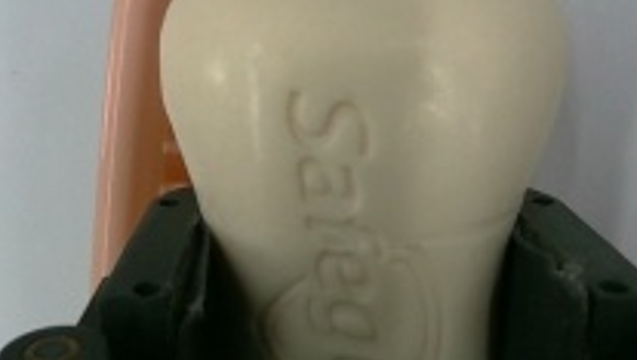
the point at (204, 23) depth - 8.1 cm
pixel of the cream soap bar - (367, 127)
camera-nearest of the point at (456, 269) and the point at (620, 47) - the point at (456, 269)
